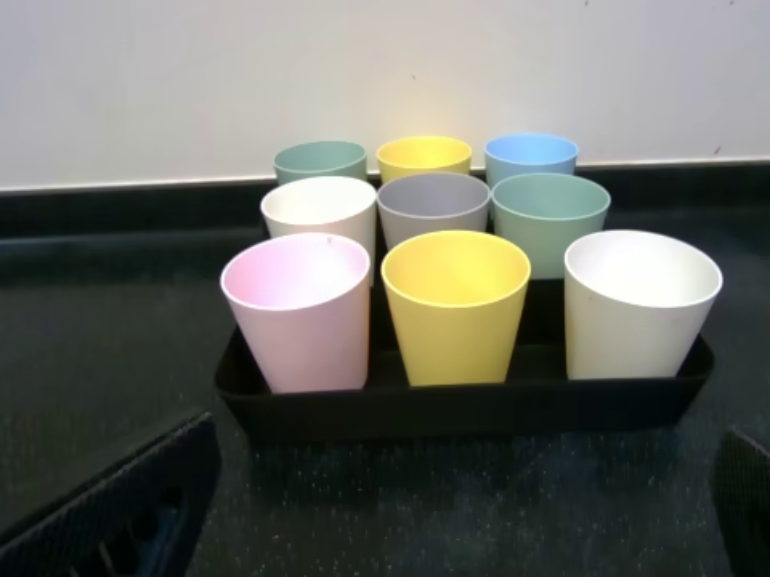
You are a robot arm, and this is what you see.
In the real world, how wide is the pink cup at (294, 279)? Tell me briefly.
Close to 6.5 centimetres.
To grasp the white cup at (644, 281), what opening width is needed? Tell me briefly.
Approximately 6.8 centimetres.
Planning a pinch grasp on the yellow cup at (454, 271): how wide is it? Tell me briefly.
Roughly 6.4 centimetres.
In the actual world, the yellow cup at (454, 271) is how far from the pink cup at (294, 279)? Tell me briefly.
About 9.2 centimetres.
How far is the black tray at (543, 403) from me, looking through this camera? Answer in a sentence.
The black tray at (543, 403) sits about 26.7 centimetres away.
